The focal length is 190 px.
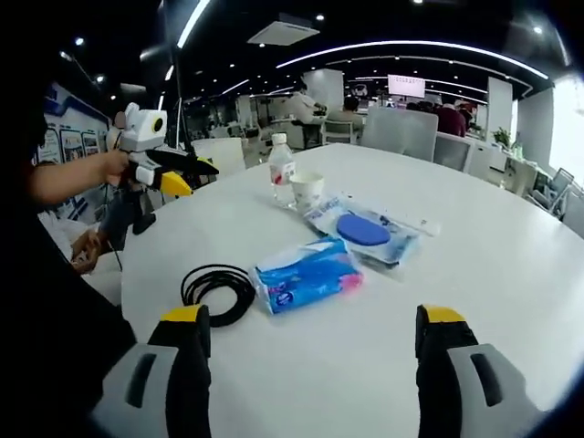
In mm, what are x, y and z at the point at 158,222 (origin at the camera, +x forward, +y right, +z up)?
(485, -480, 5)

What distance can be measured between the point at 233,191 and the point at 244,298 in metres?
0.450

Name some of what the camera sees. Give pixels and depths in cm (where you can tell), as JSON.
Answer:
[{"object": "blue tissue pack", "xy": [306, 276], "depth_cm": 25.8}, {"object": "paper cup", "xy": [308, 192], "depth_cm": 40.8}, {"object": "white conference table", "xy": [511, 255]}, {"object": "blue disc", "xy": [365, 231], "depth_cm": 35.5}, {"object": "coiled black cable", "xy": [217, 288]}, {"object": "red-labelled water bottle", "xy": [282, 171]}]

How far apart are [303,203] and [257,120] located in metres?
5.751

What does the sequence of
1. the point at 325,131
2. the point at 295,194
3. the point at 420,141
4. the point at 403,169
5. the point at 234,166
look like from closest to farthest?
1. the point at 295,194
2. the point at 403,169
3. the point at 420,141
4. the point at 234,166
5. the point at 325,131

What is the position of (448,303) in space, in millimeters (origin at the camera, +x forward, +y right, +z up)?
(216, 211, -119)

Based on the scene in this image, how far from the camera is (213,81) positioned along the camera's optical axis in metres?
4.122

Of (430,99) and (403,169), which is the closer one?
(403,169)

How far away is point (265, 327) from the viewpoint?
0.224 meters

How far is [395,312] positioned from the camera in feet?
0.737

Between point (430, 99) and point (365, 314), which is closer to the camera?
point (365, 314)

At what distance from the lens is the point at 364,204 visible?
18.44 inches

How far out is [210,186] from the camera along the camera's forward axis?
26.87 inches

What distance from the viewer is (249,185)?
638 mm

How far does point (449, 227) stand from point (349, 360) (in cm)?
37.0

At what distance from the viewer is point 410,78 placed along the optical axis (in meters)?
2.085

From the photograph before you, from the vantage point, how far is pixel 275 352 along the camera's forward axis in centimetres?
19.4

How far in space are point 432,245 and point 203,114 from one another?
6.249 meters
